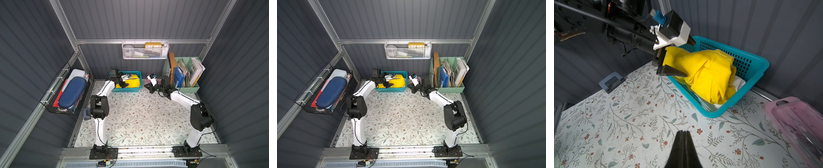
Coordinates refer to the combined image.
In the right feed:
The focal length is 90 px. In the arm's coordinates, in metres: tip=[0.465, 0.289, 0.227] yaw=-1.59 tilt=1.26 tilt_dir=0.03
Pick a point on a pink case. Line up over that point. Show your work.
Pink case: at (794, 116)
Spot straight below the gripper: (698, 166)
Error right in the picture ≈ 0.272 m
Error up in the picture ≈ 0.092 m
Picture right, in the arm's axes = (cos(yaw), sin(yaw)) = (cos(-1.59), sin(-1.59)) = (-0.019, -1.000)
Picture up, in the arm's axes = (-sin(yaw), cos(yaw)) = (1.000, -0.019)
Move = error right × picture right + error up × picture up = 0.272 × (-0.019, -1.000) + 0.092 × (1.000, -0.019) = (0.087, -0.274) m
Target = tip + move = (0.465, 0.289) + (0.087, -0.274) = (0.552, 0.015) m
Length of the move = √(0.087² + (-0.274)²) = 0.287 m
Lined up before moving (within 0.02 m)? 0.287 ≥ 0.02, so no
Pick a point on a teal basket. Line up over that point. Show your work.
Teal basket: at (758, 61)
Spot straight below the gripper: (698, 166)
Error right in the picture ≈ 0.213 m
Error up in the picture ≈ 0.220 m
Picture right, in the arm's axes = (cos(yaw), sin(yaw)) = (cos(-1.59), sin(-1.59)) = (-0.019, -1.000)
Picture up, in the arm's axes = (-sin(yaw), cos(yaw)) = (1.000, -0.019)
Move = error right × picture right + error up × picture up = 0.213 × (-0.019, -1.000) + 0.220 × (1.000, -0.019) = (0.216, -0.217) m
Target = tip + move = (0.465, 0.289) + (0.216, -0.217) = (0.681, 0.072) m
Length of the move = √(0.216² + (-0.217)²) = 0.306 m
Lined up before moving (within 0.02 m)? 0.306 ≥ 0.02, so no
